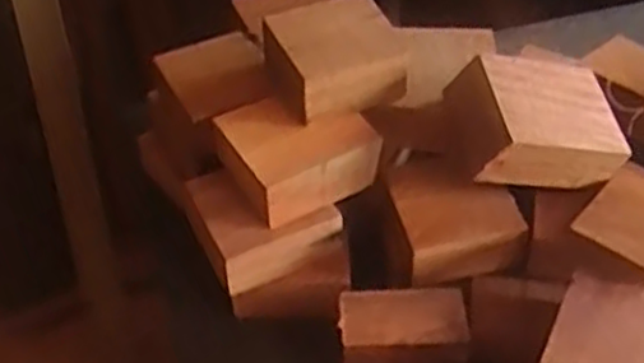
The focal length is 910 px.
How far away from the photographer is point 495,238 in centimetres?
41.5

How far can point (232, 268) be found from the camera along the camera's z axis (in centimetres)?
41.3

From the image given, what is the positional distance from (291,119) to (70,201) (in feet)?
3.428

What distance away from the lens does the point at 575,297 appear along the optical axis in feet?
1.276

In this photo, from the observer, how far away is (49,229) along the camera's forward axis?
1.439 meters

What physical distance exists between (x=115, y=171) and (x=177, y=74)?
0.955 metres

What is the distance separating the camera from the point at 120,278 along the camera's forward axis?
4.654 feet

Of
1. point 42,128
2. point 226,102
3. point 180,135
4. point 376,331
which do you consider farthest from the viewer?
point 42,128

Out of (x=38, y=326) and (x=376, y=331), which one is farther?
(x=38, y=326)

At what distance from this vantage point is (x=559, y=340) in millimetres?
373

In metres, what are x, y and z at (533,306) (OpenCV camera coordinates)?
(0.098, 0.058, 0.422)

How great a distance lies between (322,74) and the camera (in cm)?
41.5

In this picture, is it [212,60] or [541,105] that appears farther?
[212,60]

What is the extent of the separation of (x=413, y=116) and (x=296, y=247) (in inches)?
3.39

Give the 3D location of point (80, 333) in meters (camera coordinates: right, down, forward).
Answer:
(-0.371, 0.234, 1.406)

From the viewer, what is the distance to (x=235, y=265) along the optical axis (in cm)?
41.2

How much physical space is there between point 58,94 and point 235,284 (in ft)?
3.084

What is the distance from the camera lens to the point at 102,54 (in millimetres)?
1295

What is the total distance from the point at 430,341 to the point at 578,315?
64mm

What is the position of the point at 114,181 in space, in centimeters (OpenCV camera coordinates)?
(-31.5, 0.0, 138.2)

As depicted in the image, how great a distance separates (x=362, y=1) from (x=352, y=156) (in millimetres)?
81

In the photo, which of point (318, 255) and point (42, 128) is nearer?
point (318, 255)

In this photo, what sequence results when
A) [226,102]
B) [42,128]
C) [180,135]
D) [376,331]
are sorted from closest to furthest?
[376,331] → [226,102] → [180,135] → [42,128]
